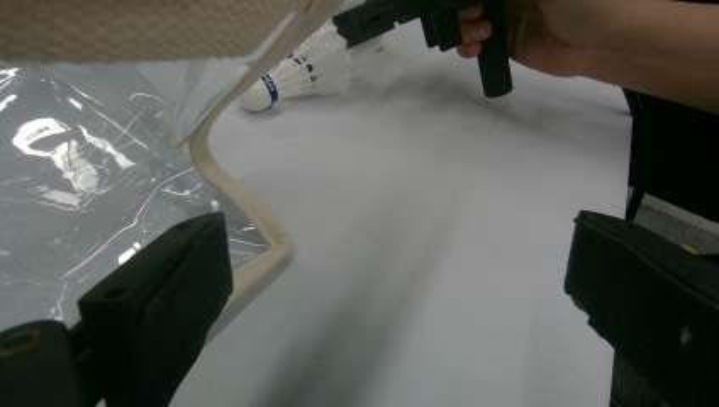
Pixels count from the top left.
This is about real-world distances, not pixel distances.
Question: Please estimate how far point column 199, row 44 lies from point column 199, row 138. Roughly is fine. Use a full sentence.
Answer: The straight-line distance between point column 199, row 44 and point column 199, row 138 is 12cm.

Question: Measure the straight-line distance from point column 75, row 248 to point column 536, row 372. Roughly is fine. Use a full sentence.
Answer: Between point column 75, row 248 and point column 536, row 372, the distance is 21cm.

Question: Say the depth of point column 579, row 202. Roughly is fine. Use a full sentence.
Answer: The photo places point column 579, row 202 at a depth of 25cm.

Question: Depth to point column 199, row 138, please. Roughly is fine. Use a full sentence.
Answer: The distance from the camera to point column 199, row 138 is 17cm.

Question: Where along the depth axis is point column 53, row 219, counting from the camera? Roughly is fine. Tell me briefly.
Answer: Point column 53, row 219 sits 17cm from the camera.

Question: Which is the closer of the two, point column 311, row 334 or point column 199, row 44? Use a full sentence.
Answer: Comparing point column 311, row 334 with point column 199, row 44, the nearer to the camera is point column 199, row 44.

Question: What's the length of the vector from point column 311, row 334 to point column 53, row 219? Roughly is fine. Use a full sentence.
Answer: The Euclidean distance from point column 311, row 334 to point column 53, row 219 measures 13cm.

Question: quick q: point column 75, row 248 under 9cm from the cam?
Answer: no

